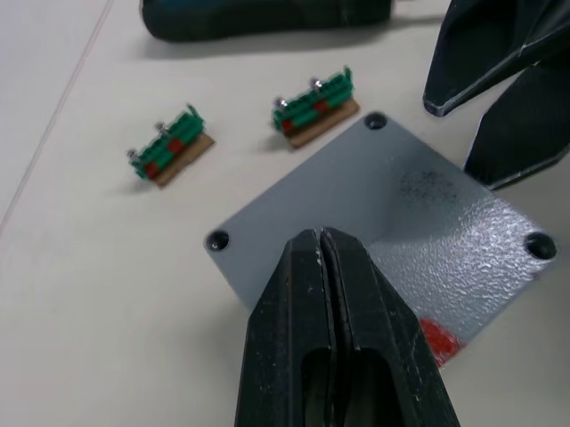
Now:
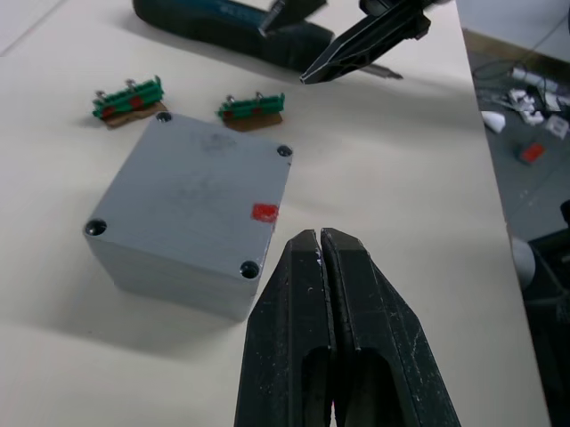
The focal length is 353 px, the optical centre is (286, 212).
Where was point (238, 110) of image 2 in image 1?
[296, 114]
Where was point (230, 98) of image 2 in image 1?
[280, 101]
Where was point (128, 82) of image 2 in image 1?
[159, 126]
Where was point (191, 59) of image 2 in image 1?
[226, 64]
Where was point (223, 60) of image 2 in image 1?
[263, 51]
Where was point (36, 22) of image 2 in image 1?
[65, 89]
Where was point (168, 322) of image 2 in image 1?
out of view
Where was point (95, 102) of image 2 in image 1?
[132, 164]
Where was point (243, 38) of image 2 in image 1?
[278, 13]
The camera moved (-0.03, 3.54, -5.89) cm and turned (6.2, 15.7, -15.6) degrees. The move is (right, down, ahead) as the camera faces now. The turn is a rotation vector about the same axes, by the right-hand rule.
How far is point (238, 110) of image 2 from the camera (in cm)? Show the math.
In image 1: (296, 114)
Lens distortion: small
Corrected for the turn = (296, 114) rotated by (-6.2, -15.7, 15.6) degrees = (221, 145)
Shift in y = 145 - 110 = 35 px
Pixels from centre = 145 - 212 = -67 px
Depth = (focal length * move down - pixels from centre * move ahead) / shift = (353 * 3.54 - (-67) * (-5.89)) / 35 = (1249.62 - 394.63) / 35 = 854.99 / 35 = 24.4 cm
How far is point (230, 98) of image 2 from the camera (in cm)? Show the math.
In image 1: (280, 101)
Lens distortion: small
Corrected for the turn = (280, 101) rotated by (-6.2, -15.7, 15.6) degrees = (209, 128)
Shift in y = 128 - 98 = 30 px
Pixels from centre = 128 - 212 = -84 px
Depth = (focal length * move down - pixels from centre * move ahead) / shift = (353 * 3.54 - (-84) * (-5.89)) / 30 = (1249.62 - 494.76) / 30 = 754.86 / 30 = 25.2 cm
